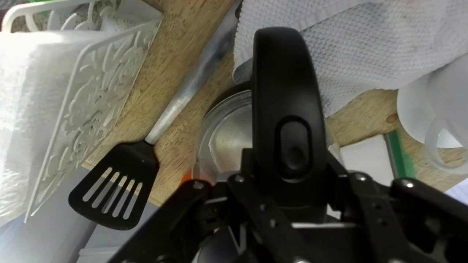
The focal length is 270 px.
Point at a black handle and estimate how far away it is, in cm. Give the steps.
Pixel: (288, 140)
Edges: (252, 119), (322, 114)
Span in the image = √((322 - 252)² + (119 - 114)²) = 70 px
Physical span ≈ 3.6 cm
Distance = focal length · physical span / span in the image = 270 · 3.6 / 70 = 13.9 cm
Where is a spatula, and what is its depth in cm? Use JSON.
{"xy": [101, 202], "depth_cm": 33.3}
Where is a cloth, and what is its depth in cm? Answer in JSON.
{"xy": [381, 41], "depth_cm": 23.6}
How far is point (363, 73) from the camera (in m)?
0.256
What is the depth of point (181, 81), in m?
0.293
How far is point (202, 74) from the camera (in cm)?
27.9
